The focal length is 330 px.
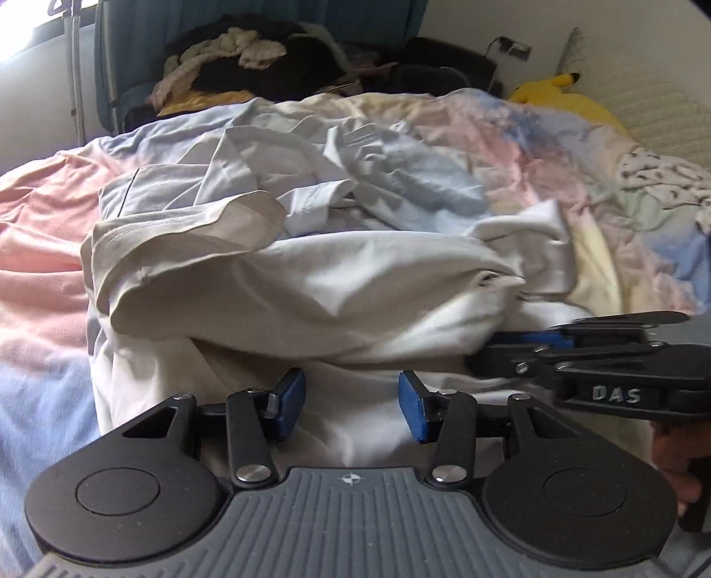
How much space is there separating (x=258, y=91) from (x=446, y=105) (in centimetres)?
67.0

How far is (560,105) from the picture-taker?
741 mm

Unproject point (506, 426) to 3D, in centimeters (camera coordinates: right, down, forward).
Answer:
(4.3, 3.5, 8.0)

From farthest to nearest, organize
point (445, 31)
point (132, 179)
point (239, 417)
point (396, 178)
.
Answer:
1. point (445, 31)
2. point (396, 178)
3. point (132, 179)
4. point (239, 417)

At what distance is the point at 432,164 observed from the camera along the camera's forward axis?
1.039ft

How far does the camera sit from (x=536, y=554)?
0.115 ft

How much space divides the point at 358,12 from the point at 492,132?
1352 mm

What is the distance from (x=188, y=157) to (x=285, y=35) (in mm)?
1120

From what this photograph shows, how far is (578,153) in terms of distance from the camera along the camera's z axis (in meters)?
0.64

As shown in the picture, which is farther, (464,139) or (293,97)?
(293,97)

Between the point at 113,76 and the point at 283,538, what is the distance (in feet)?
4.12

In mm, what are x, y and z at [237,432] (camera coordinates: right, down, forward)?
(-29, 34, 76)

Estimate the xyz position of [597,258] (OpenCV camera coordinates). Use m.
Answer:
(0.314, -0.051, 0.339)

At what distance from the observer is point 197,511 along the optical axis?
4.7cm

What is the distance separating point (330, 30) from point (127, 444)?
1798 mm

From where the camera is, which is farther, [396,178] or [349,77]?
[349,77]

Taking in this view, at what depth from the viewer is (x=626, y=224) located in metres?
0.48

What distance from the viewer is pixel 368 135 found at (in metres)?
0.35

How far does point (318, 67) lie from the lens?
995 mm

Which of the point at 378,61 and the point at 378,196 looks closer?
the point at 378,196

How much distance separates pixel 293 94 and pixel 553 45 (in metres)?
1.19

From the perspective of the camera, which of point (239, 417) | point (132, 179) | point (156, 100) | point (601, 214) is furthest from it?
point (156, 100)

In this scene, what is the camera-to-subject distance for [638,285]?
34.6 centimetres
